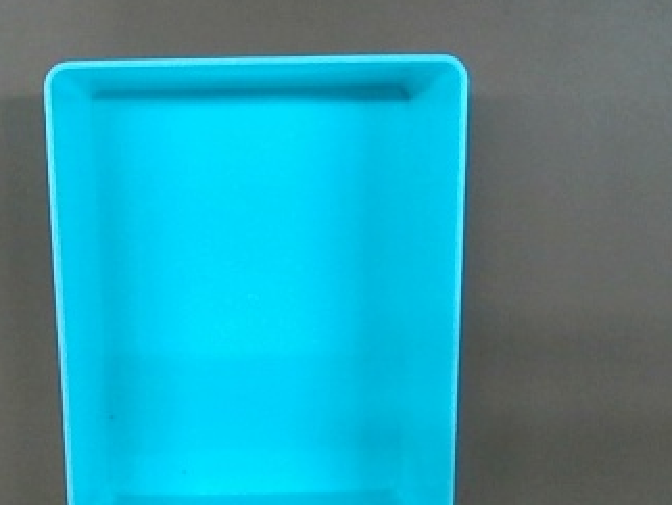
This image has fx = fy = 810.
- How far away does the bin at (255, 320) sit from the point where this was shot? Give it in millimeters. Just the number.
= 571
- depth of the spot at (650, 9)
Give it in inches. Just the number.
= 23.1
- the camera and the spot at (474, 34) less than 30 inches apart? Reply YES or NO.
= YES
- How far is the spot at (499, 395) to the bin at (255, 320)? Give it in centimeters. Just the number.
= 18.7
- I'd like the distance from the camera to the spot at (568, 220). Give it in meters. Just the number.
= 0.598
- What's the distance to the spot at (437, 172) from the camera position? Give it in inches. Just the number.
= 21.0
